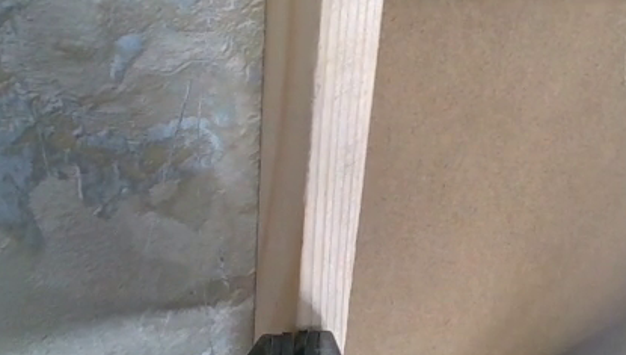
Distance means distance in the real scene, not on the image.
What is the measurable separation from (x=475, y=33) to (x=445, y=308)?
0.08 meters

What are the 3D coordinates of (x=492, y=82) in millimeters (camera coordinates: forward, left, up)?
(166, -46, 24)

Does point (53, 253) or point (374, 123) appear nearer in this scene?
point (53, 253)

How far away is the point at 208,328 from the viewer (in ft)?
0.51

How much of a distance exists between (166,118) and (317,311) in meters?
0.06

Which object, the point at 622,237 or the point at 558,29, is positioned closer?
the point at 558,29

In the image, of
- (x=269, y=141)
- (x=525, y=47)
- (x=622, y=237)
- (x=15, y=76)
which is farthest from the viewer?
(x=622, y=237)

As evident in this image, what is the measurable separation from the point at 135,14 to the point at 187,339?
7.5cm

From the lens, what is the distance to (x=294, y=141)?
14.0 centimetres

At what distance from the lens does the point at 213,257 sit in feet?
0.49

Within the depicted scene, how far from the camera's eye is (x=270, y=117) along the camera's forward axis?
141 millimetres

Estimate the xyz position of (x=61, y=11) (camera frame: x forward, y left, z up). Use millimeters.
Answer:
(114, 43, 28)

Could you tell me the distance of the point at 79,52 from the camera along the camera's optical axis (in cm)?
11.8

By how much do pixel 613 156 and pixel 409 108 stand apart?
89 millimetres

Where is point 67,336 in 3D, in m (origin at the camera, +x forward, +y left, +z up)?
(0.136, 0.052, -0.034)

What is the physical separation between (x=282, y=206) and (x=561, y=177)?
96 millimetres

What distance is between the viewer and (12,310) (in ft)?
0.42

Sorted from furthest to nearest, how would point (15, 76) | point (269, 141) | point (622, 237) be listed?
point (622, 237), point (269, 141), point (15, 76)

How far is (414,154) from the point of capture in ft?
0.53

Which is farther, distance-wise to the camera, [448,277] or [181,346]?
[448,277]

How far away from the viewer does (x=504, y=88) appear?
0.552ft

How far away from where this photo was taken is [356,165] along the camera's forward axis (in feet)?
0.48
